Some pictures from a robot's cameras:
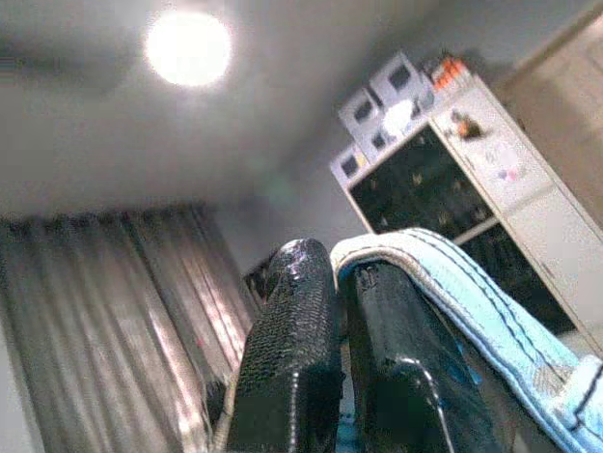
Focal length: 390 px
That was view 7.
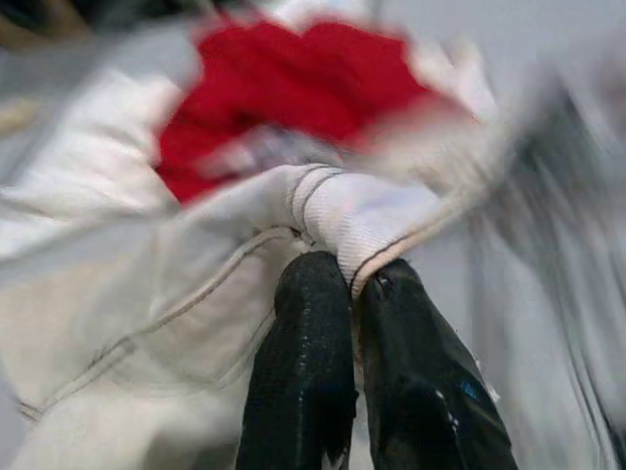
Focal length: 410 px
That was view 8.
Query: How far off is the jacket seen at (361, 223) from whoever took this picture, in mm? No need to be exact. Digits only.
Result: 84
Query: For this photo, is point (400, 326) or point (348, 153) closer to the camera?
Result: point (400, 326)
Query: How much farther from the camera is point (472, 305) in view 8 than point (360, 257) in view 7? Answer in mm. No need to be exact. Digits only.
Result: 192
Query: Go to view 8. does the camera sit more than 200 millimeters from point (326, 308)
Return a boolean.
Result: False
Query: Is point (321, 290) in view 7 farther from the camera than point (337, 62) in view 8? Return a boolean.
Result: False
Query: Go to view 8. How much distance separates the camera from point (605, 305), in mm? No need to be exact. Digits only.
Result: 253
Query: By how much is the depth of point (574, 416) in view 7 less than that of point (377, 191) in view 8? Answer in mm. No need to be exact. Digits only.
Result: 23
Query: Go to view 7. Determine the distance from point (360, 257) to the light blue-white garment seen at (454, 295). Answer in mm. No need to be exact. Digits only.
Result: 21
